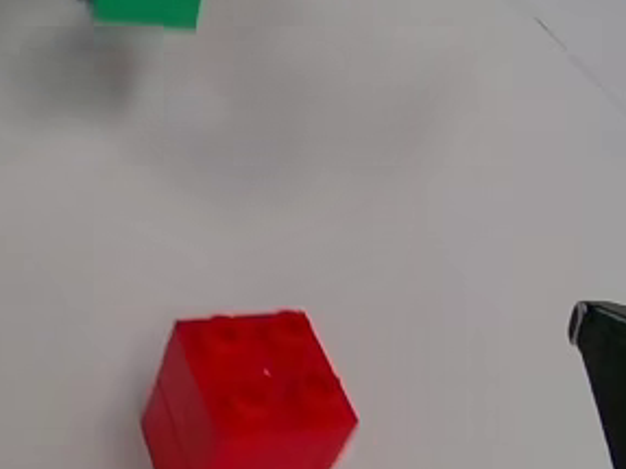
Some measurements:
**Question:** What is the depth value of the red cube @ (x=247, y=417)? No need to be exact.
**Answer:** It's roughly 16 centimeters from the lens.

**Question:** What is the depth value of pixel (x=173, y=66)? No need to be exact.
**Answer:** It's roughly 31 centimeters from the lens.

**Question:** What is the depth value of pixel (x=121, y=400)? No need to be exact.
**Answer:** It's roughly 20 centimeters from the lens.

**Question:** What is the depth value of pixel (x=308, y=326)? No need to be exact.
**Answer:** It's roughly 18 centimeters from the lens.

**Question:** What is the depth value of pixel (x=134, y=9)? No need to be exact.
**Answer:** It's roughly 24 centimeters from the lens.

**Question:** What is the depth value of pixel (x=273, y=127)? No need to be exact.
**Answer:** It's roughly 30 centimeters from the lens.

